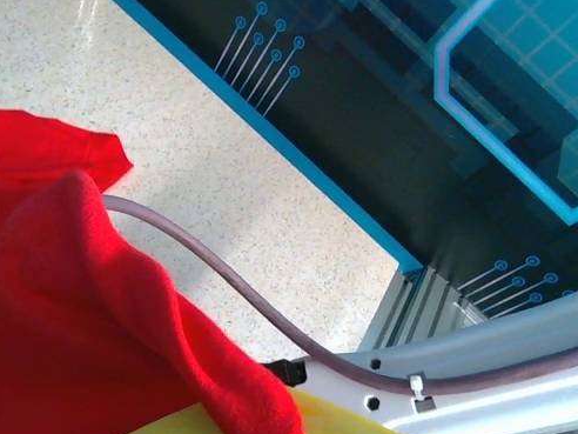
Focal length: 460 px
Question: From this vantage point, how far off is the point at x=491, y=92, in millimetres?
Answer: Approximately 596 millimetres

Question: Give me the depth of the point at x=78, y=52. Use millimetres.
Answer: Approximately 616 millimetres

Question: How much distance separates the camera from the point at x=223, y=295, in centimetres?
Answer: Approximately 52.6 centimetres

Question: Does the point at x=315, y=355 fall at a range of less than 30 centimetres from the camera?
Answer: Yes

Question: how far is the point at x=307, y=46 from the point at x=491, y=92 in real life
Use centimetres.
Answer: Approximately 25.6 centimetres

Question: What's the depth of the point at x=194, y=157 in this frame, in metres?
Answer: Approximately 0.622 metres

